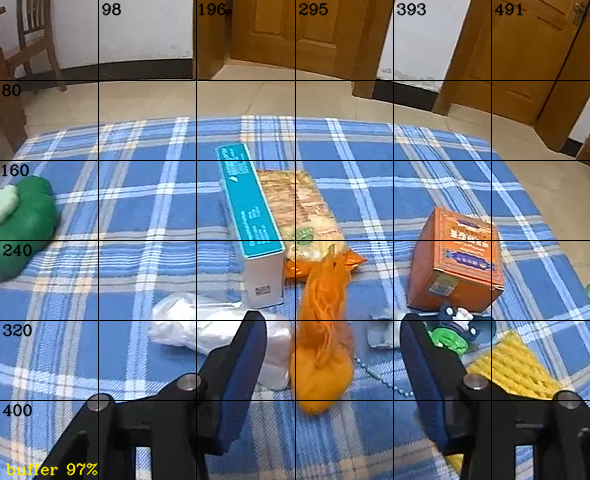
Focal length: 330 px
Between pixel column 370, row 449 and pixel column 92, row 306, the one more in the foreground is pixel column 370, row 449.
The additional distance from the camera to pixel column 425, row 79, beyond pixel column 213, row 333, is 1.33 m.
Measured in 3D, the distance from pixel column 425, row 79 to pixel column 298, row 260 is 1.69 m.
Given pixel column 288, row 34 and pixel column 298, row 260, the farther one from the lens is pixel column 288, row 34.
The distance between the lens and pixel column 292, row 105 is 1.47 m.
